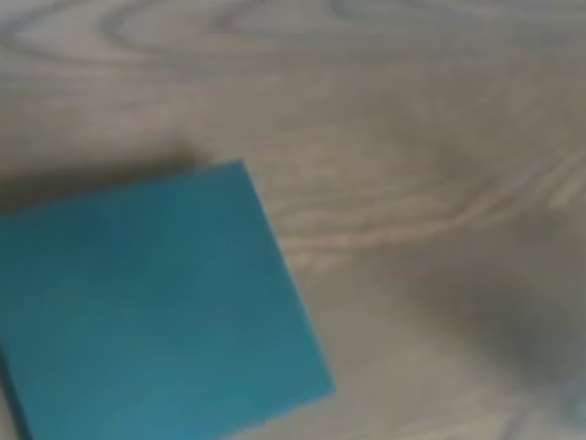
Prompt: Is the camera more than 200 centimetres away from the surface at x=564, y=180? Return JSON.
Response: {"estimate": false}

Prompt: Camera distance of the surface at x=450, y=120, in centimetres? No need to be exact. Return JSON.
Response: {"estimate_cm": 76}

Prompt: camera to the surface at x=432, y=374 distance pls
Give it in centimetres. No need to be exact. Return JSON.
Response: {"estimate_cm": 63}

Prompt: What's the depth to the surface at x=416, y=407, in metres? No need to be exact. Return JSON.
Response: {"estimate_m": 0.61}

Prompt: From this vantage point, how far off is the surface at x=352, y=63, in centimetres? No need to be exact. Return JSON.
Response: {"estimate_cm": 73}

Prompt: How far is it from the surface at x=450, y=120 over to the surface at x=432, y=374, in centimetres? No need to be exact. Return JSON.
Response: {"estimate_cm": 27}

